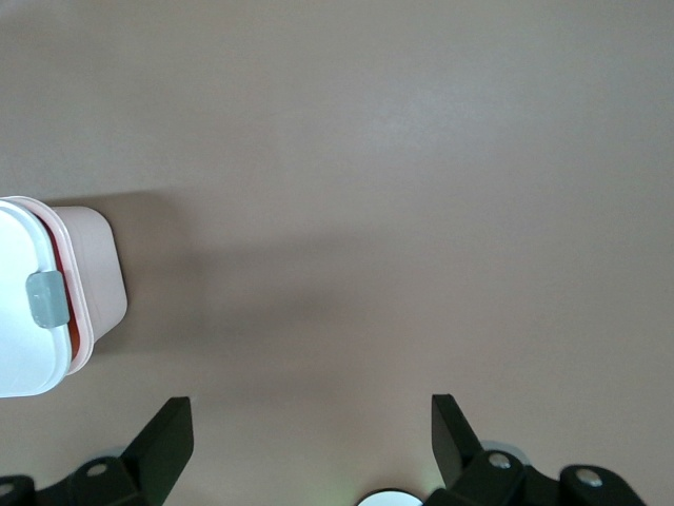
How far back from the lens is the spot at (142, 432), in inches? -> 5.1 in.
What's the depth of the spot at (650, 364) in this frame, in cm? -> 62.1 cm.
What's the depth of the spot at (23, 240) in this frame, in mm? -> 458 mm.
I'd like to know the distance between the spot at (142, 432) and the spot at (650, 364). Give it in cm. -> 73.9 cm.
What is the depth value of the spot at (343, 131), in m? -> 0.575 m.
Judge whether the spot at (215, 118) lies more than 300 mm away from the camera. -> Yes.
